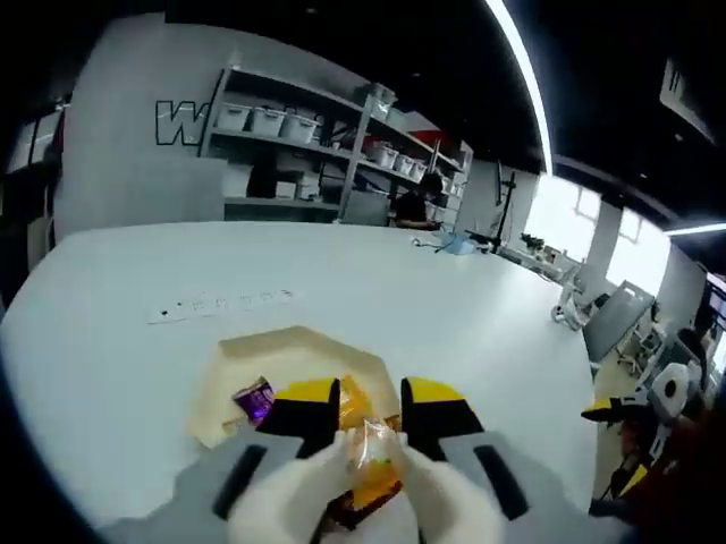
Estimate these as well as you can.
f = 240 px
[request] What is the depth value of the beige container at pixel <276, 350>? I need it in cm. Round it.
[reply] Approximately 26 cm.
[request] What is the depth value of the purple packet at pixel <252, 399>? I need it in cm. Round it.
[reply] Approximately 18 cm.
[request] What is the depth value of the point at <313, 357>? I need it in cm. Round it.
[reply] Approximately 27 cm.
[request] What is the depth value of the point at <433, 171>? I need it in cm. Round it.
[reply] Approximately 343 cm.
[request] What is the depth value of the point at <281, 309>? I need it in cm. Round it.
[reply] Approximately 37 cm.
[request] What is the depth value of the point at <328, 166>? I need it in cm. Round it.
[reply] Approximately 273 cm.
